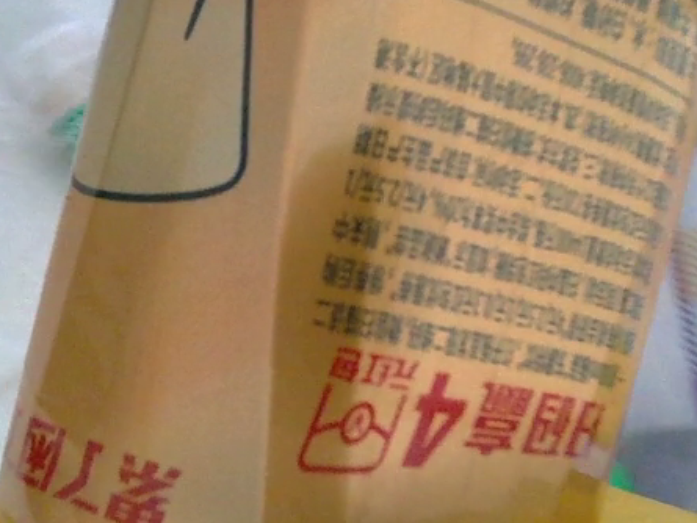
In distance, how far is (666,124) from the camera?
5.2cm

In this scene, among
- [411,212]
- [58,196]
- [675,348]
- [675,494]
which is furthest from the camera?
[675,348]

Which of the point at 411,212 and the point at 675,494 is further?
the point at 675,494

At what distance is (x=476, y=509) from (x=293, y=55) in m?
0.037

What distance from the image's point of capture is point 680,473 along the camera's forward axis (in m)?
0.451

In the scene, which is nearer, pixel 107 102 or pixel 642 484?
pixel 107 102

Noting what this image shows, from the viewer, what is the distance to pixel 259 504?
4.4cm

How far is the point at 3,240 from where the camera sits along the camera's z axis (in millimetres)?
238

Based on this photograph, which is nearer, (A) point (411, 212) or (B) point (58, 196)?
(A) point (411, 212)

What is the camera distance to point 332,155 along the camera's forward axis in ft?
0.138

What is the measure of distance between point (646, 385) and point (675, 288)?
21.9cm

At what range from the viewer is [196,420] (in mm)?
46

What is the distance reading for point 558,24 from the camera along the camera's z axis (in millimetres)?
45

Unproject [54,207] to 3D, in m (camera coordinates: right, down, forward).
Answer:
(-0.127, -0.023, 0.256)

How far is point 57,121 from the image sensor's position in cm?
25.7

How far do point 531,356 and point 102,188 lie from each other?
0.038 m

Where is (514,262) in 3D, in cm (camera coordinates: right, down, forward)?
(1.2, 0.0, 4.6)

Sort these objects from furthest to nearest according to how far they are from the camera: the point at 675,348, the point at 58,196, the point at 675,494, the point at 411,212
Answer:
the point at 675,348
the point at 675,494
the point at 58,196
the point at 411,212

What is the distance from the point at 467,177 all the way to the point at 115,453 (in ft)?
0.114

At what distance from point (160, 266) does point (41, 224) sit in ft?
0.767

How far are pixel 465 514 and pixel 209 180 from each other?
33mm

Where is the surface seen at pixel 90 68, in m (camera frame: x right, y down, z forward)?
(-0.123, -0.092, 0.283)

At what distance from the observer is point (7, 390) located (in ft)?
0.742
